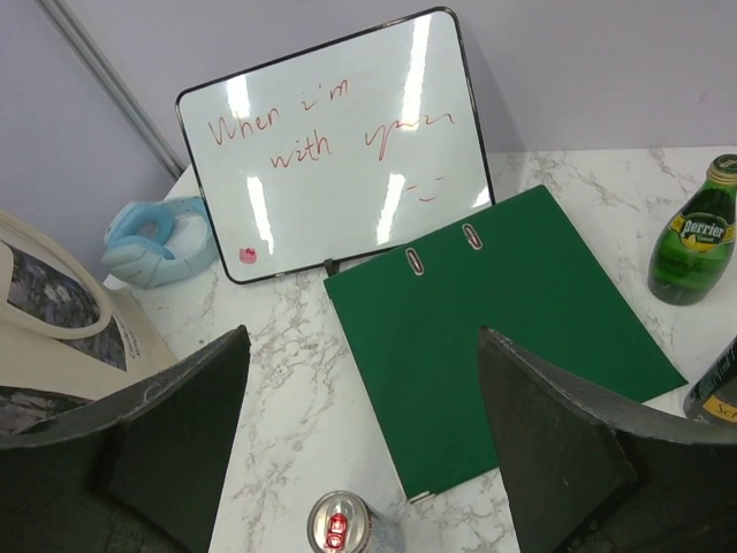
the surface at <679, 396> depth estimate (centimeters): 45.8
range to the surface at <30, 205> (centimeters): 76.0
the surface at <108, 302> depth (from camera) (centimeters): 61.8
camera depth of the surface at <603, 415> (centimeters): 7.8
camera depth of the surface at <92, 272> (centimeters): 87.1
depth at the surface at <275, 23> (centimeters): 68.1
